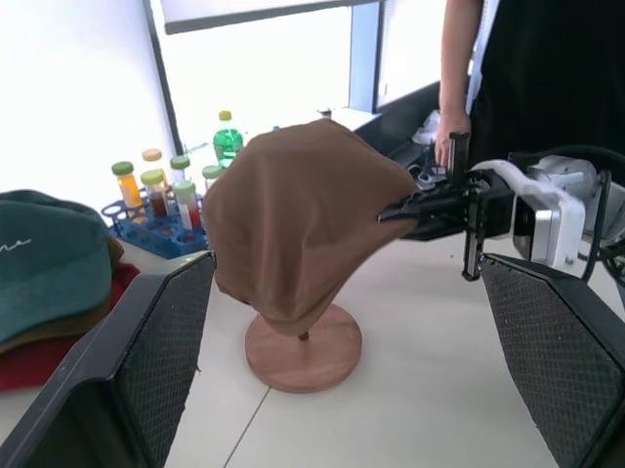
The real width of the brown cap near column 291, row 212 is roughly 0.18 m.
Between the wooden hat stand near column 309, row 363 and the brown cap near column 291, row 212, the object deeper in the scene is the wooden hat stand.
